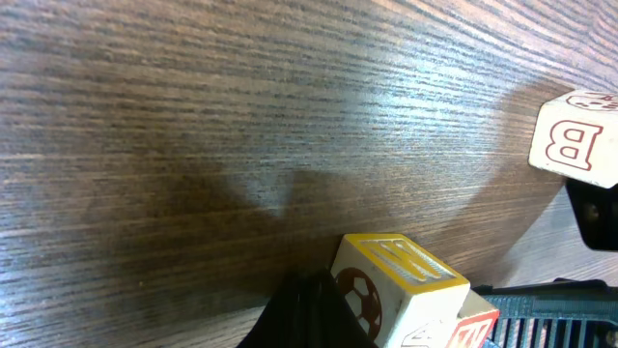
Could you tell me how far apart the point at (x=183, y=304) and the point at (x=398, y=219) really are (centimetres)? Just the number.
7.4
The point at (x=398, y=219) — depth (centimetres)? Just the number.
11.2
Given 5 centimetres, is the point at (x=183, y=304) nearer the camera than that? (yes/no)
No
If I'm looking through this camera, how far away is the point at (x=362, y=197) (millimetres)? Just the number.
99
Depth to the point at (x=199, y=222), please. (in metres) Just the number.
0.074
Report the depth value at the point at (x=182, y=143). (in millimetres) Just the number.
66
